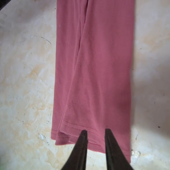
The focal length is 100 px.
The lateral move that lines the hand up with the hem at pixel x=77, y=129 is 1.2 in to the left.
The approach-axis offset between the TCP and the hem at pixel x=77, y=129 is 2.0 in.
